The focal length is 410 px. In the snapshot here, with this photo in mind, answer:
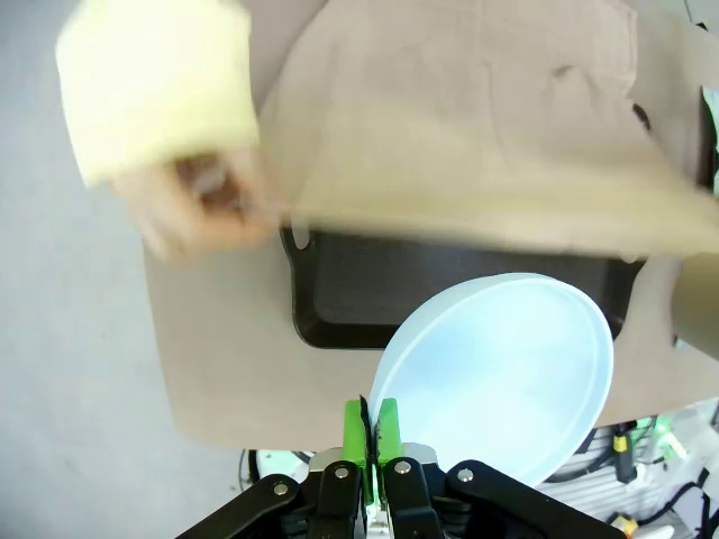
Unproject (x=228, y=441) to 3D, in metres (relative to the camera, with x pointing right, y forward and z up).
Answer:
(-0.167, 0.477, -0.212)

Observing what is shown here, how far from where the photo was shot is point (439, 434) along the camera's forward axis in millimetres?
164

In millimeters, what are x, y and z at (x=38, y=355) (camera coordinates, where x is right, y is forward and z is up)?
(-1388, 1358, -341)

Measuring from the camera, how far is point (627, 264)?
416 millimetres

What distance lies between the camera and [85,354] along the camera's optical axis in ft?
4.460

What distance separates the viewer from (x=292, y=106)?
0.354 m

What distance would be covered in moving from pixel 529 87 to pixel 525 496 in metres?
0.392

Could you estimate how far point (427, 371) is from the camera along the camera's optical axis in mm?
153

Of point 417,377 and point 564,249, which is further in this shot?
point 564,249

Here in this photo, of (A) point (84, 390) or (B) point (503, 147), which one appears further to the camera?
(A) point (84, 390)

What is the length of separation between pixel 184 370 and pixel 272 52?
1.199ft

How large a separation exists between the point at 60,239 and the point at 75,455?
1095 mm

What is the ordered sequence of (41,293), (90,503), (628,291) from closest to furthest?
1. (628,291)
2. (41,293)
3. (90,503)

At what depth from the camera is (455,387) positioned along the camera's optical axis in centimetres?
16.0

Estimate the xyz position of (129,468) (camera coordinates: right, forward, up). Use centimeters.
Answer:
(-106.5, 154.2, -89.4)

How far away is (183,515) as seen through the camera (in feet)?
5.399

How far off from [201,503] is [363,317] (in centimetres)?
173.3

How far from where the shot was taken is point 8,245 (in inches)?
48.02

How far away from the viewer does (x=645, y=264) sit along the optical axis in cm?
43.3

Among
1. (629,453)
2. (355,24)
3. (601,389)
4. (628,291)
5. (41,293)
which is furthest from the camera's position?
(41,293)

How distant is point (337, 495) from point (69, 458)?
7.273 feet

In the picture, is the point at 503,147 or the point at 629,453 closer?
the point at 503,147

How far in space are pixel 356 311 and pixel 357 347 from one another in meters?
0.038
